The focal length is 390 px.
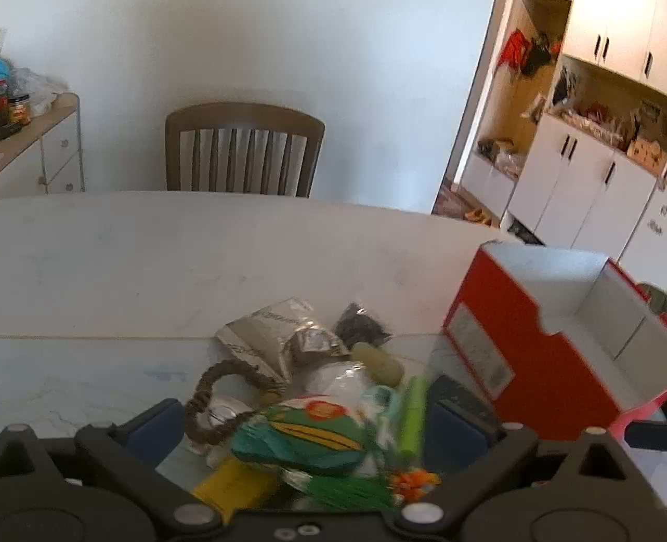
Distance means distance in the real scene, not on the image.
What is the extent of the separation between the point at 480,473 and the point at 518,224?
2862 millimetres

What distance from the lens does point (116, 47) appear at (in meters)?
0.869

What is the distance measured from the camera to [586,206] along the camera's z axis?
1.930 metres

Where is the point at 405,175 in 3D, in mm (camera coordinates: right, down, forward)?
(266, -355, 1396)

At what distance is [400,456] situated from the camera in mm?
253

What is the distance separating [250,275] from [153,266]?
4.39 inches

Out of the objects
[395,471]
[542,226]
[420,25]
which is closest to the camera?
[395,471]

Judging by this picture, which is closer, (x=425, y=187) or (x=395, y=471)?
(x=395, y=471)

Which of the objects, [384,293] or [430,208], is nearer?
[384,293]

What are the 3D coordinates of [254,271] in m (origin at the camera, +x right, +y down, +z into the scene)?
(-0.088, -0.001, 0.431)

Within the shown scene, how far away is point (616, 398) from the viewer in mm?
374

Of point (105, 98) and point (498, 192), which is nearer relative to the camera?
point (105, 98)

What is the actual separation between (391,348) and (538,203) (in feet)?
7.900

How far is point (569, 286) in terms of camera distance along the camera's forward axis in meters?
0.465

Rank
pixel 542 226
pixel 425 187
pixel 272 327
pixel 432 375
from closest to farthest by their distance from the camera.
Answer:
pixel 272 327 → pixel 432 375 → pixel 425 187 → pixel 542 226

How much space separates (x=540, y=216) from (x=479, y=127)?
0.985 m

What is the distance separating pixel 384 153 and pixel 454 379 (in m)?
1.104

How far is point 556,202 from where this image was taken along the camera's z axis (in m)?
2.164

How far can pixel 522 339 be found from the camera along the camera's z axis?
0.971ft

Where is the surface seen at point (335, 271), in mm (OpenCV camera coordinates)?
(2, 0, 464)

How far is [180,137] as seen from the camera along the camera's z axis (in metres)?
0.980

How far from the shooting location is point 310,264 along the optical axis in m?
0.465

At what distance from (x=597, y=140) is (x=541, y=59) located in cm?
106.6
